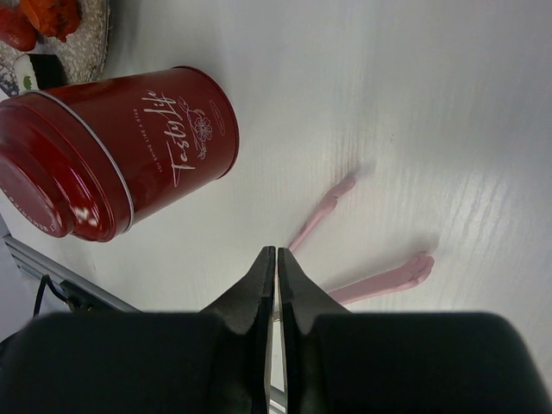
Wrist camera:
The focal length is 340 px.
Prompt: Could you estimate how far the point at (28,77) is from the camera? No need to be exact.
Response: ~28 centimeters

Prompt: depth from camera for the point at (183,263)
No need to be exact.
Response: ~35 centimeters

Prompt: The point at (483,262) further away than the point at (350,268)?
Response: no

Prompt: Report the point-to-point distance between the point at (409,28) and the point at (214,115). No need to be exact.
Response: ~12 centimeters

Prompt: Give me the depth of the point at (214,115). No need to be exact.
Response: ~21 centimeters

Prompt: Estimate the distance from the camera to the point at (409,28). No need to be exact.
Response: ~15 centimeters

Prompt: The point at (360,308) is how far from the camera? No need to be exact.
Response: ~24 centimeters

